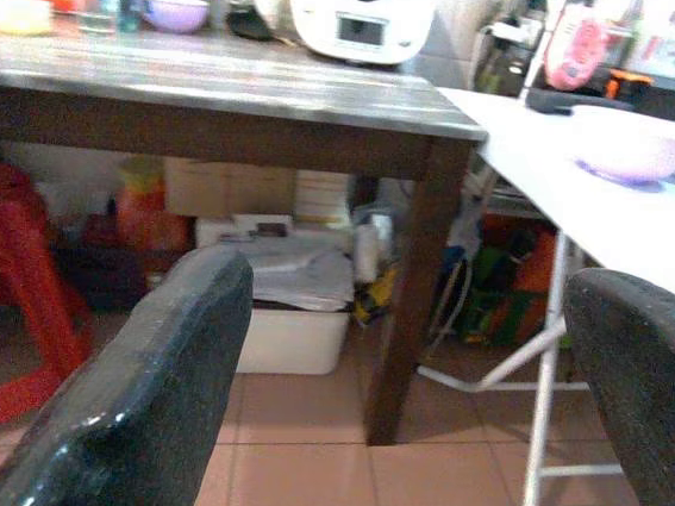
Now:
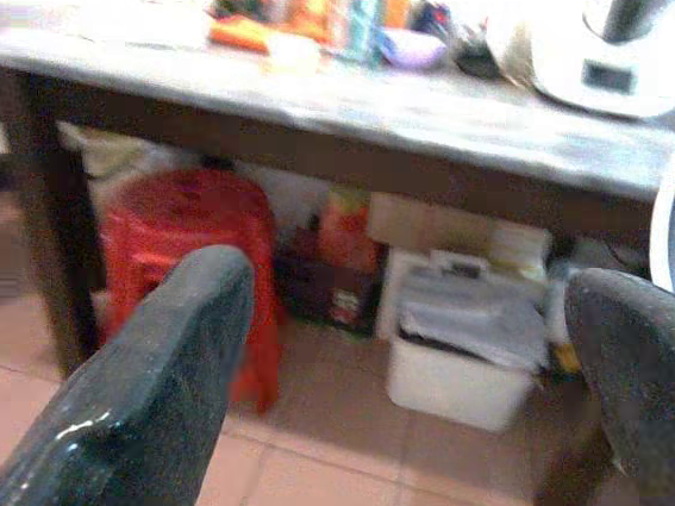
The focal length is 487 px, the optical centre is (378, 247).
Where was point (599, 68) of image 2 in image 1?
[353, 21]
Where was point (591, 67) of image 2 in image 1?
[343, 20]
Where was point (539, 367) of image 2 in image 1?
[352, 307]
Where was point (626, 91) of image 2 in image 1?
[378, 42]
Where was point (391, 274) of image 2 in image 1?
[200, 246]
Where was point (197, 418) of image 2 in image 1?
on the gripper
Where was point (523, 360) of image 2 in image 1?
[336, 303]
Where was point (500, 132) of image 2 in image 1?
[245, 85]
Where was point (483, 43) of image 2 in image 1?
[250, 4]
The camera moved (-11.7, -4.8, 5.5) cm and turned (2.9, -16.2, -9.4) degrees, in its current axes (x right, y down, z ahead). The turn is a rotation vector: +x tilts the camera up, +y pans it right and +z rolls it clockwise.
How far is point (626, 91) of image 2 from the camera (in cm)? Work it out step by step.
Match in image 1: (378, 42)
Lens distortion: small
With the camera's turn undone = (378, 42) rotated by (-2.9, 16.2, 9.4) degrees = (551, 75)
Shift in x = 551 - 626 = -75 px
Pixels from centre = 551 - 378 = 173 px
Depth = (focal length * move right - pixels from centre * move ahead) / shift = (487 * (-11.7) - 173 * 5.5) / (-75) = (-5697.9 - 951.5) / (-75) = -6649.4 / (-75) = 88.7 cm
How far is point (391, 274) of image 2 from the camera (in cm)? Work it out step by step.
Match in image 1: (200, 246)
Lens distortion: small
With the camera's turn undone = (200, 246) rotated by (-2.9, 16.2, 9.4) degrees = (345, 254)
Shift in x = 345 - 391 = -46 px
Pixels from centre = 345 - 378 = -33 px
Depth = (focal length * move right - pixels from centre * move ahead) / shift = (487 * (-11.7) - (-33) * 5.5) / (-46) = (-5697.9 - (-181.5)) / (-46) = -5516.4 / (-46) = 119.9 cm
